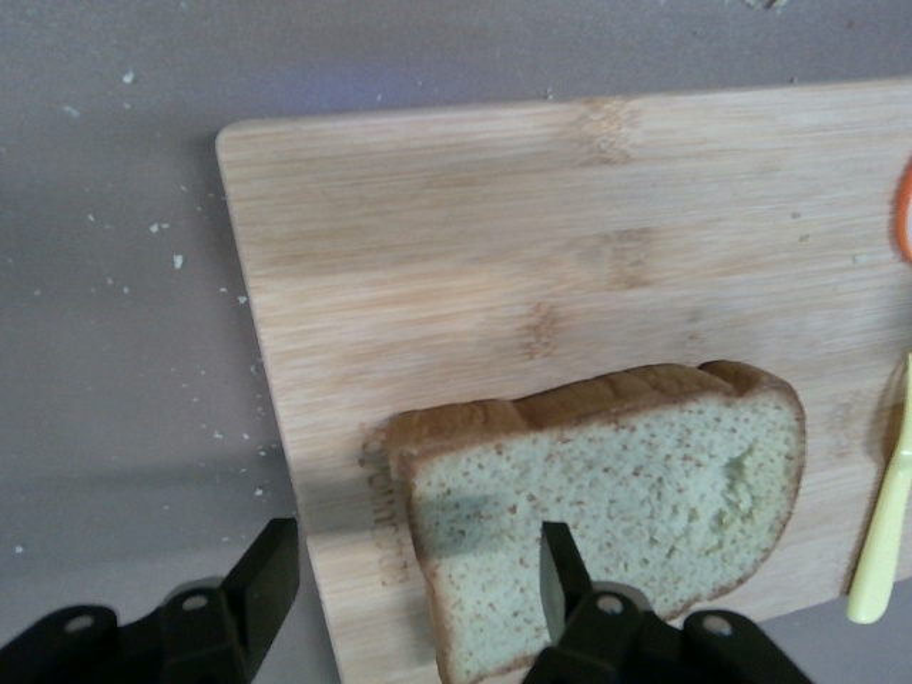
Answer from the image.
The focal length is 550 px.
how far to the cutting board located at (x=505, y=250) from gripper tips in each direction
Report lengths in millimetres. A rough figure will do. Answer in a sentence. For the tool tip to get to the cutting board, move it 24 mm right, 87 mm up and 0 mm forward.
